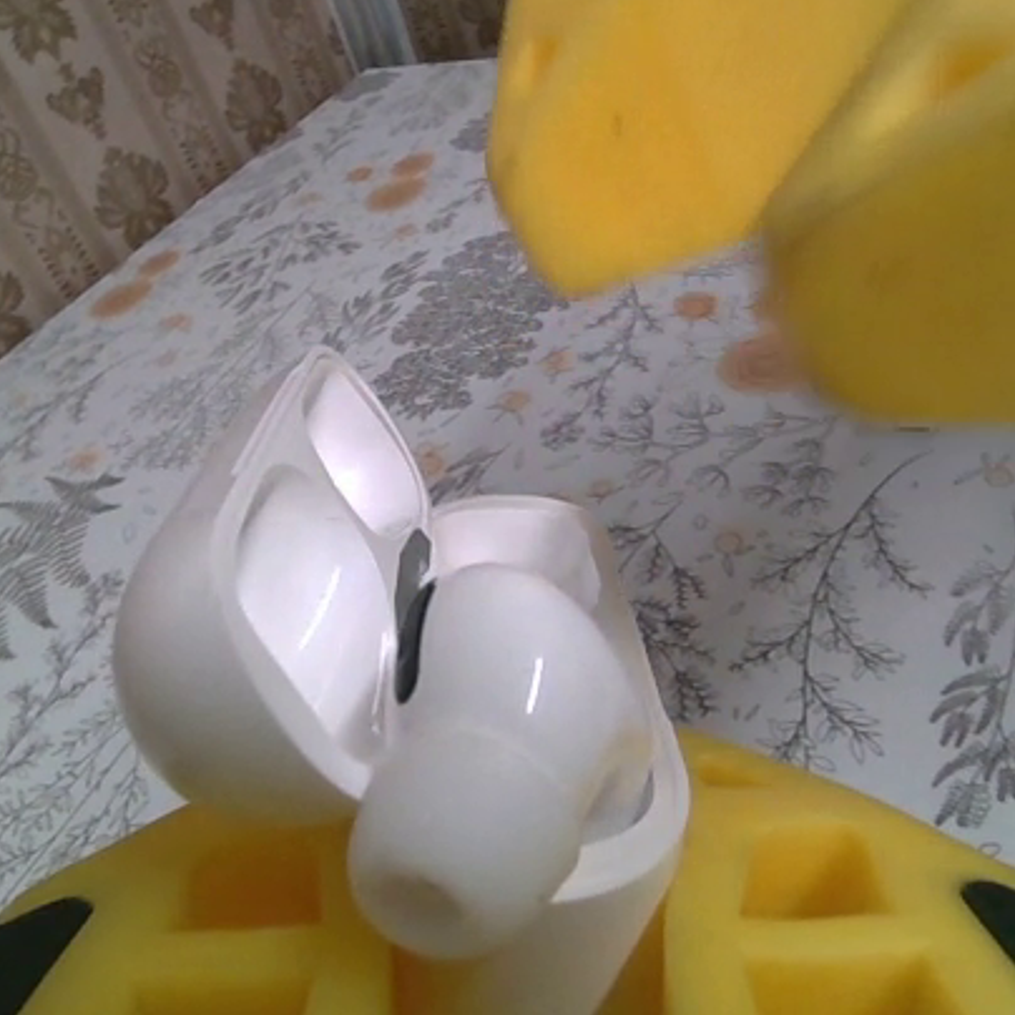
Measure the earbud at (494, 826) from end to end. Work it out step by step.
True span ≈ 2.1 cm
Edges: (459, 955), (560, 589)
Span in the image = √((560 − 459)² + (955 − 589)²) = 380 px
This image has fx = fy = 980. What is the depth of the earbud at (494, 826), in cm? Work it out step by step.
Depth = focal length × true span ÷ span in the image = 980 × 2.1 ÷ 380 = 5.4 cm
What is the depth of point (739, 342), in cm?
40.6
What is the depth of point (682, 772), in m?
0.065
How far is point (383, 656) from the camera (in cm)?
6.6
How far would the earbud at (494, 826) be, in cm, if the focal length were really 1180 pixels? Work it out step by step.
Depth = focal length × true span ÷ span in the image = 1180 × 2.1 ÷ 380 = 6.5 cm
